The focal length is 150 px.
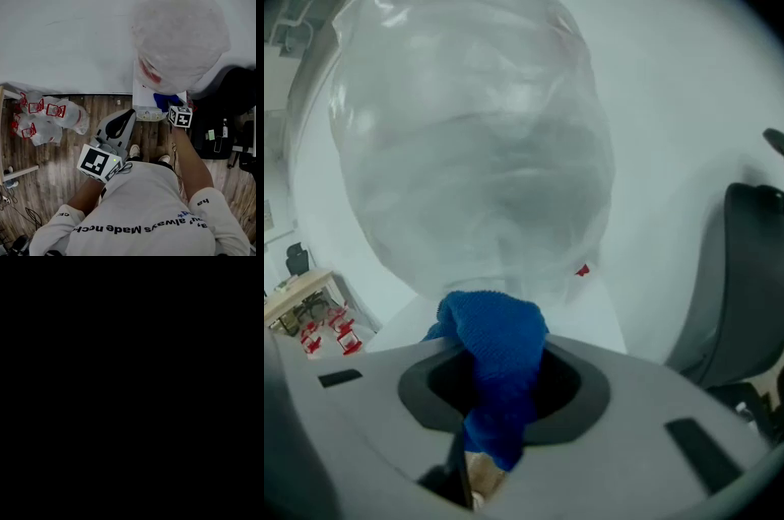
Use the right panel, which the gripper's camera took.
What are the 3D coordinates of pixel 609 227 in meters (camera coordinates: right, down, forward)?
(0.157, -0.057, 0.262)

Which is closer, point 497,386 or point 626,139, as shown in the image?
point 497,386

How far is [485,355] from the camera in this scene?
0.07 metres

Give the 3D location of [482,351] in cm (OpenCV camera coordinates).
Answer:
(-2.0, 4.6, 6.9)

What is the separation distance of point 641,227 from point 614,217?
60 millimetres

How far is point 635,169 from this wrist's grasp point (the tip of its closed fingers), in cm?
31.3

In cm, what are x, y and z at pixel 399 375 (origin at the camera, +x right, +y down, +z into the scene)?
(-5.1, 5.0, 4.3)

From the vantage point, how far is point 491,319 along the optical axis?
0.256 ft

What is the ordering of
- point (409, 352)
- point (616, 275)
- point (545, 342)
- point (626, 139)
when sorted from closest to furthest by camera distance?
1. point (409, 352)
2. point (545, 342)
3. point (626, 139)
4. point (616, 275)

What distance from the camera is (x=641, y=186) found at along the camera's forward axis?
222 mm

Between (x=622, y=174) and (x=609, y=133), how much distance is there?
71 mm

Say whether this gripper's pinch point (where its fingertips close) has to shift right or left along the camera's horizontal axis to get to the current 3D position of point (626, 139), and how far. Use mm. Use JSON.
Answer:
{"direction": "right", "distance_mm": 199}

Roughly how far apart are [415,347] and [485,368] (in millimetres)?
40

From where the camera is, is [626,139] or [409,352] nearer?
[409,352]

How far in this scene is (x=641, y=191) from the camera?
0.23 meters

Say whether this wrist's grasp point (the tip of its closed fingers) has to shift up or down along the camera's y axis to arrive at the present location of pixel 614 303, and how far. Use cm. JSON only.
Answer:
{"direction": "down", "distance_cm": 4.8}

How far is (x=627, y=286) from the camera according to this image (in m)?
0.30

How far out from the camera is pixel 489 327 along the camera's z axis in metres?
0.07

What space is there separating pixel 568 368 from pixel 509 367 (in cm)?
2.8

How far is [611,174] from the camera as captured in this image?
221 mm

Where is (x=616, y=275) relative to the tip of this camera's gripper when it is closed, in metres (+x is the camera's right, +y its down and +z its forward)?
(0.213, -0.017, 0.192)

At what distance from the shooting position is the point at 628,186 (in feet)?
0.74

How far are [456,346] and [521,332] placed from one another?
0.119 feet

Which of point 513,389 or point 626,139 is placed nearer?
point 513,389

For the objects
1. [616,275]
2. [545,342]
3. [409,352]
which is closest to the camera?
[409,352]

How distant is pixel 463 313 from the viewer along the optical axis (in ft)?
0.26

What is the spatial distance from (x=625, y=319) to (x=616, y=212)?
26.1cm
